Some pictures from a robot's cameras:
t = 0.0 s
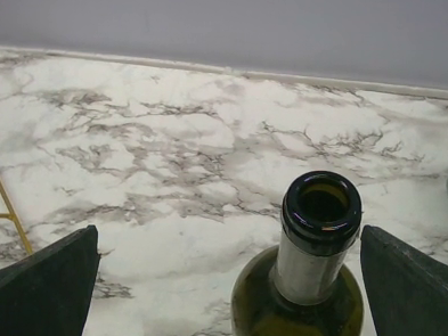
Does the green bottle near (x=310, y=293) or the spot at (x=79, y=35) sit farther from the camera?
the spot at (x=79, y=35)
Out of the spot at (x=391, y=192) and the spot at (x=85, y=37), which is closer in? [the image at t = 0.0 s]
the spot at (x=391, y=192)
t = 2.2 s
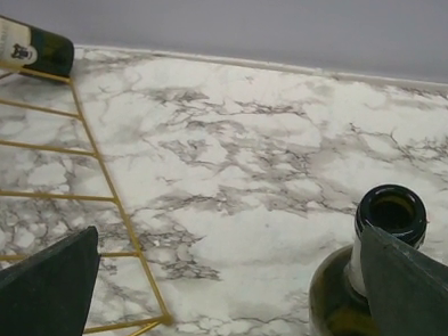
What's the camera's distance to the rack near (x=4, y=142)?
approx. 67.2 cm
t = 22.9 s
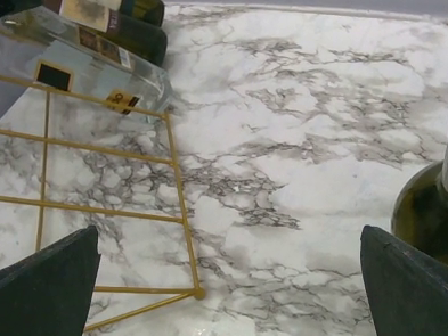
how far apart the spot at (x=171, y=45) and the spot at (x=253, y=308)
approx. 45.3 cm
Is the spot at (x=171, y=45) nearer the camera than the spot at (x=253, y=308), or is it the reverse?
the spot at (x=253, y=308)
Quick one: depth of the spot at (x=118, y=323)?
approx. 45.4 cm
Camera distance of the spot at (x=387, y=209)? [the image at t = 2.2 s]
approx. 18.4 cm
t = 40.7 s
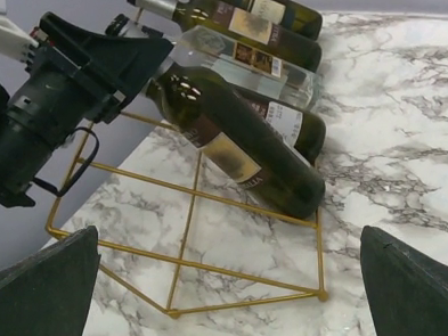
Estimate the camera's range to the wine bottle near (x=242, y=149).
approx. 45.8 cm
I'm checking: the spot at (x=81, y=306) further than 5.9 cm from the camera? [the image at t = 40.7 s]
yes
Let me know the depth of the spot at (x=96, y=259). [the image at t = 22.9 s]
approx. 15.1 cm
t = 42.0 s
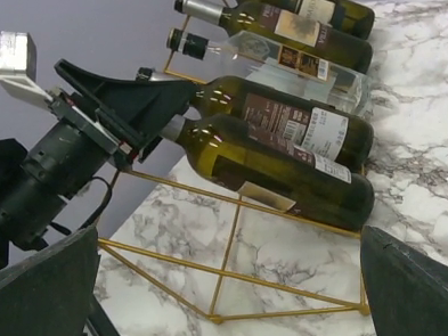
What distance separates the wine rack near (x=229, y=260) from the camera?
approx. 60.0 cm
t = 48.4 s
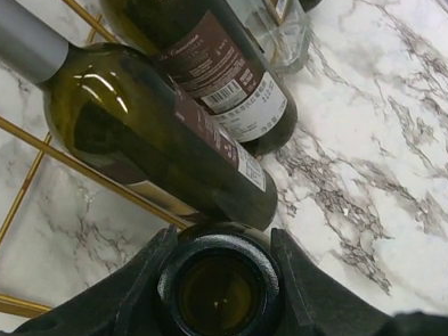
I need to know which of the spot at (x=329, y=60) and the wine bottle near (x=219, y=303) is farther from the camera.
the spot at (x=329, y=60)
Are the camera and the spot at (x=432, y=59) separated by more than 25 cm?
yes
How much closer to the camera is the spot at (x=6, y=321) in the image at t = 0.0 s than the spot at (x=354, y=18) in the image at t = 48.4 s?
43.6 cm
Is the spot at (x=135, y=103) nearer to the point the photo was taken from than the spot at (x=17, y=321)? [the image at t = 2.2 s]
no
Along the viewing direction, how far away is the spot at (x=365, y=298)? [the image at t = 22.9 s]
approx. 38.7 cm
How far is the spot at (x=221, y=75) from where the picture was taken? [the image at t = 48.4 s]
approx. 32.5 cm
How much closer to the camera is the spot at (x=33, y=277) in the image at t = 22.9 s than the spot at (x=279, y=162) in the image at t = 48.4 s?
34.3 cm
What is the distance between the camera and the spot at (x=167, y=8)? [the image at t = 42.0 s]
approx. 78.8 cm
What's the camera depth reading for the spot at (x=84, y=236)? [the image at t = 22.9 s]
approx. 14.1 cm
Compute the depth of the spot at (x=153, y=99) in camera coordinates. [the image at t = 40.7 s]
approx. 46.5 cm
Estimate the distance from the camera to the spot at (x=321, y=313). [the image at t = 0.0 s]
approx. 21.0 cm
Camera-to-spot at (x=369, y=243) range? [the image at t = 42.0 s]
approx. 13.5 cm
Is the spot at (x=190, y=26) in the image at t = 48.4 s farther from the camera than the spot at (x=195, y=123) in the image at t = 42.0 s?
no
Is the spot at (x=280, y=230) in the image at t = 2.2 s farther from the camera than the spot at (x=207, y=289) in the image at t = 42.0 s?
no
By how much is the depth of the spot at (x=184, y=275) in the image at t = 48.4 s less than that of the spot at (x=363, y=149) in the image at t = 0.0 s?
41.2 cm
